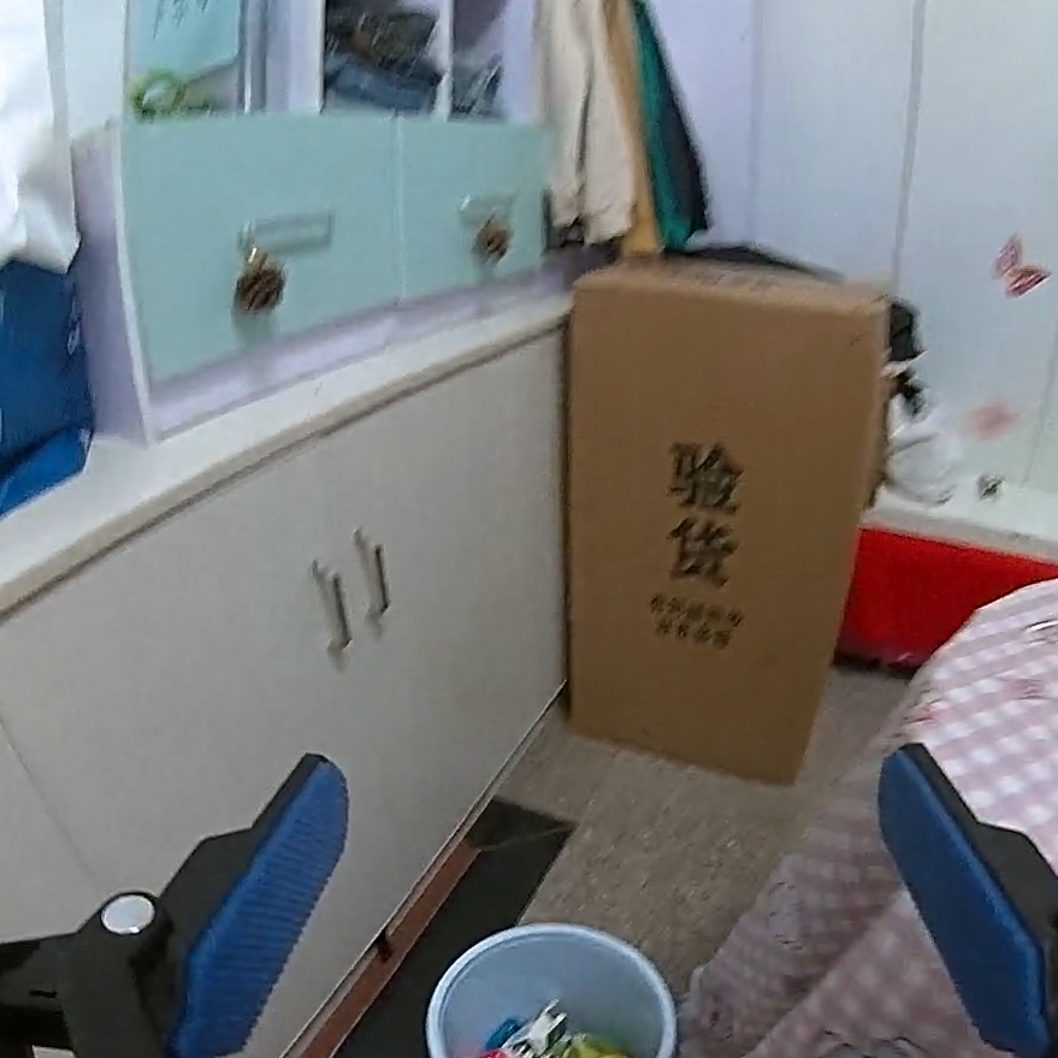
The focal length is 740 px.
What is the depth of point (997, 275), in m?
1.36
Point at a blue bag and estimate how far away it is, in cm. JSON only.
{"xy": [4, 414], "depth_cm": 44.8}
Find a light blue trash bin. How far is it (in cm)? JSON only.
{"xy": [592, 974], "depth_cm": 73.9}
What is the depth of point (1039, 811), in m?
0.32
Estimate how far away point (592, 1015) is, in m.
0.76
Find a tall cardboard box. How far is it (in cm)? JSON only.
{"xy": [726, 419], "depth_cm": 100.8}
